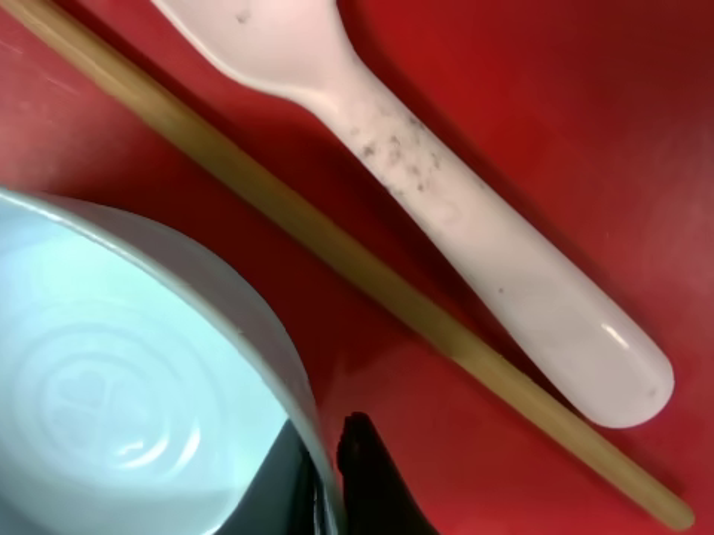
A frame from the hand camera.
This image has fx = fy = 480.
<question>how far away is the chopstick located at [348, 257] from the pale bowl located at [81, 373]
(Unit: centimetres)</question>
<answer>~6.7 centimetres</answer>
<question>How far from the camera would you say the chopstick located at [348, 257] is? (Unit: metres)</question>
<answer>~0.102 metres</answer>
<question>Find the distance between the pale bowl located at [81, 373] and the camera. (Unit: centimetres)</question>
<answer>~10.7 centimetres</answer>
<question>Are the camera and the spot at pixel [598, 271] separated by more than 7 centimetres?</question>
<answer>yes</answer>
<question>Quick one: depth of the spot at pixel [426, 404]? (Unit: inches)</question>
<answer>~4.6 inches</answer>
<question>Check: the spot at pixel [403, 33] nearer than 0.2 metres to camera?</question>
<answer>yes</answer>
